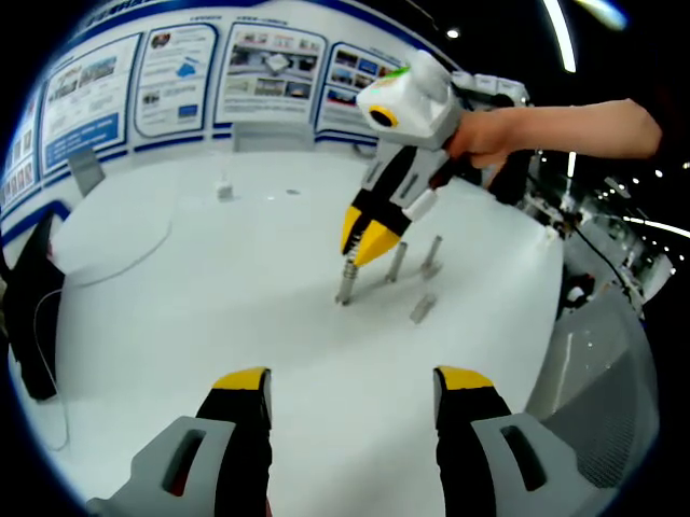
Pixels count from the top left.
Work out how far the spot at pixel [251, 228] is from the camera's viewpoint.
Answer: 352 millimeters
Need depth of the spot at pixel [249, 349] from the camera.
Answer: 185 millimeters
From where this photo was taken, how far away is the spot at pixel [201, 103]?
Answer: 1259 millimeters
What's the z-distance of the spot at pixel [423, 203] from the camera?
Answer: 179 millimeters
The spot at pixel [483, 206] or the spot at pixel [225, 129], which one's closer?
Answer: the spot at pixel [483, 206]
